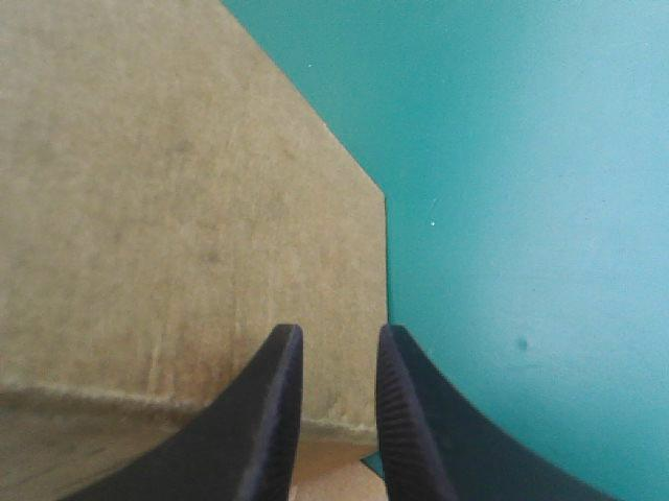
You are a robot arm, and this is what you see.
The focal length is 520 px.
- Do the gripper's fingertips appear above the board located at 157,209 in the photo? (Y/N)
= N
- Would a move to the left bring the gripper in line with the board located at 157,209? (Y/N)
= Y
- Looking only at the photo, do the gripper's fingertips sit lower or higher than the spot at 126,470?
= higher
